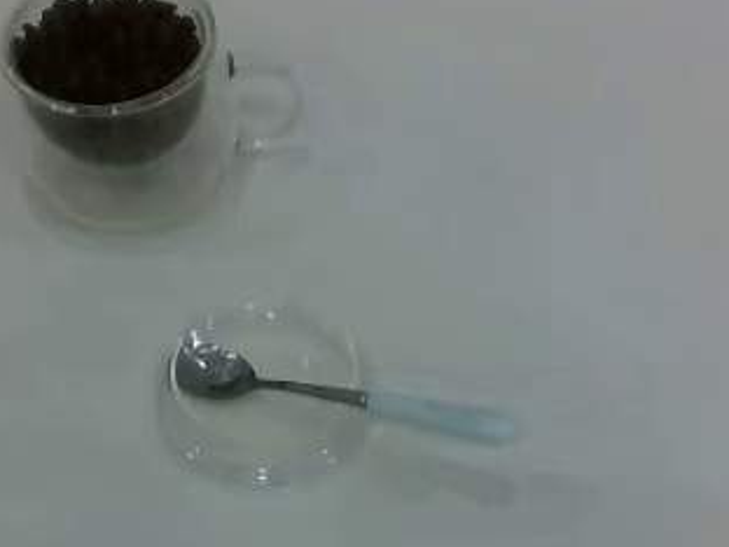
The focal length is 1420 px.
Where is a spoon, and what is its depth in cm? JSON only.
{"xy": [209, 370], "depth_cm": 56.8}
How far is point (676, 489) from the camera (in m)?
0.539
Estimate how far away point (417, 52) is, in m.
0.668
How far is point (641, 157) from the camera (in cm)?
62.8
